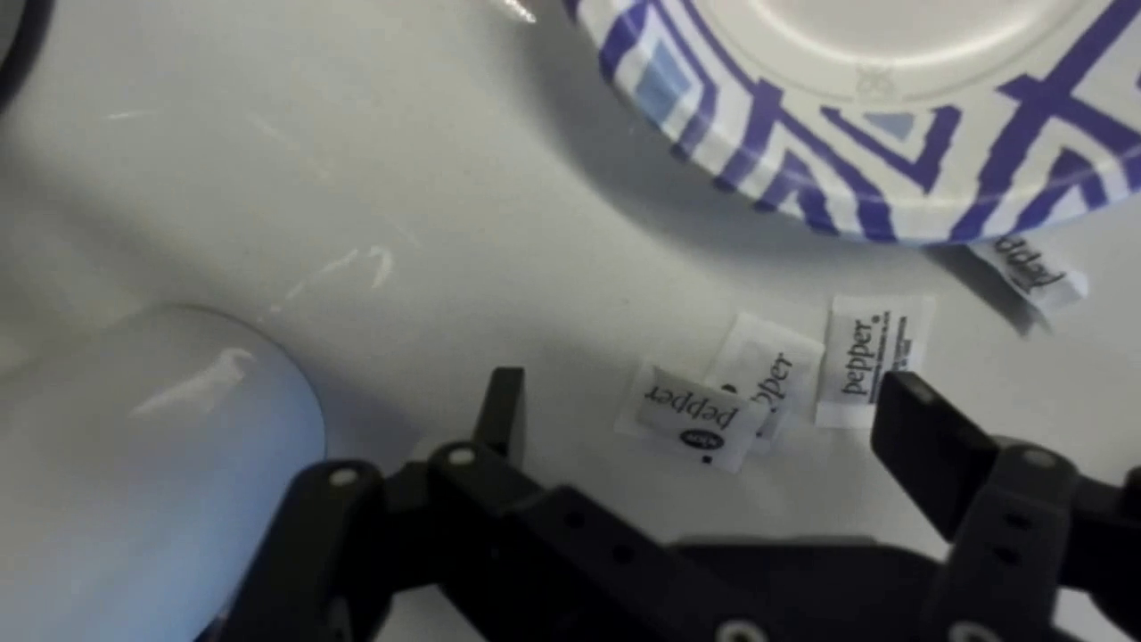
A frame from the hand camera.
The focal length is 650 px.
What gripper opening do I need for the white sachet seen at (877,324)? Roughly is fine. Tell me briefly.
=> About 25 millimetres.
From the camera, how far is the white sachet seen at (877,324)? Roughly is fine. Tell me briefly.
=> About 171 millimetres.
What's the z-distance of the patterned white plate from the camera? Roughly is fine. Tell me briefly.
=> Roughly 140 millimetres from the viewpoint.
